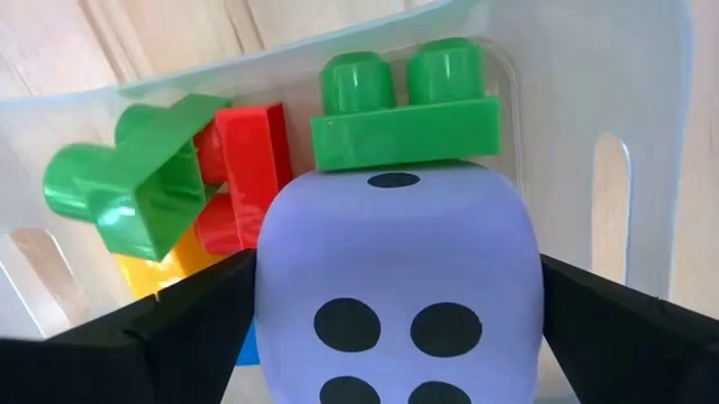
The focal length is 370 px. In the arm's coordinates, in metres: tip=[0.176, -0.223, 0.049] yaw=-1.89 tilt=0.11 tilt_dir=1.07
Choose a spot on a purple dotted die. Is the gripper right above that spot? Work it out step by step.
Purple dotted die: pixel (399, 281)
Where the gripper would land: (395, 265)
Gap right in the picture ≈ 0.001 m
Gap up in the picture ≈ 0.007 m (as if seen from straight overhead; perspective puts the point's pixel below the landing spot)
Picture right, in the arm's axes = (cos(yaw), sin(yaw)) = (cos(-1.89), sin(-1.89)) = (-0.314, -0.949)
Picture up, in the arm's axes = (-sin(yaw), cos(yaw)) = (0.949, -0.314)
Move = gap right * picture right + gap up * picture up = 0.001 * (-0.314, -0.949) + 0.007 * (0.949, -0.314) = (0.006, -0.003) m
Goal = tip + move = (0.176, -0.223) + (0.006, -0.003) = (0.182, -0.226) m
Length of the move = sqrt(0.006^2 + (-0.003)^2) = 0.007 m
Lined up (within 0.02 m)? 0.007 < 0.02, so yes
